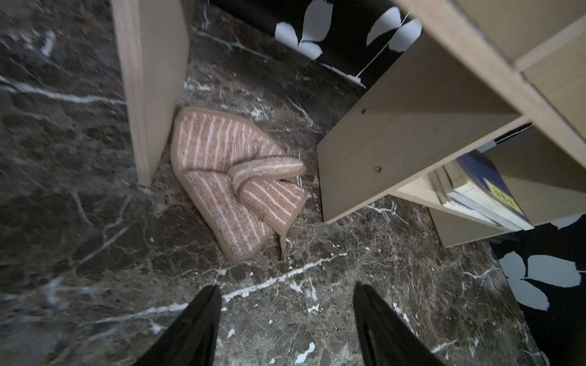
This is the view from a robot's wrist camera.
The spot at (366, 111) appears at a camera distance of 29.6 centimeters.
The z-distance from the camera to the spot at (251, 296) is 24.0 centimeters.
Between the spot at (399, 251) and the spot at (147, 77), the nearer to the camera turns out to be the spot at (147, 77).
